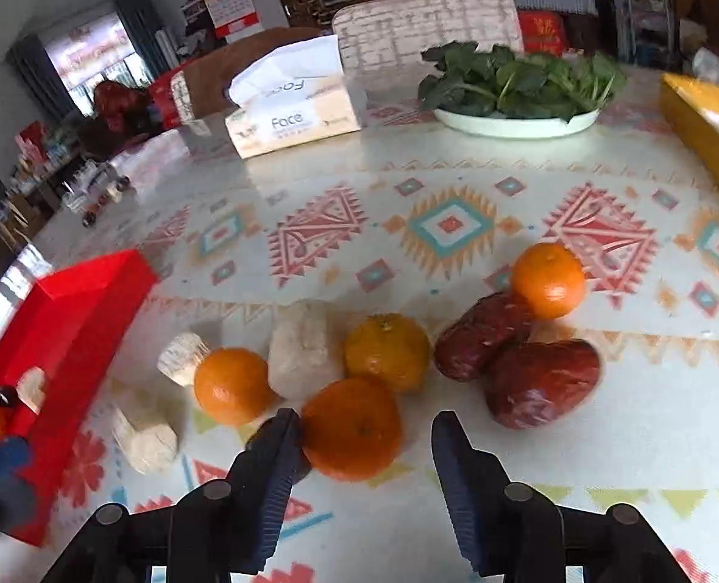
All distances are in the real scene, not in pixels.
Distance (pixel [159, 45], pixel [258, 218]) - 7.261 m
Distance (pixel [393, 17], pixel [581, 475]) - 0.875 m
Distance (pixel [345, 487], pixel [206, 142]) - 0.565 m
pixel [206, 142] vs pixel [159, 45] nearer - pixel [206, 142]
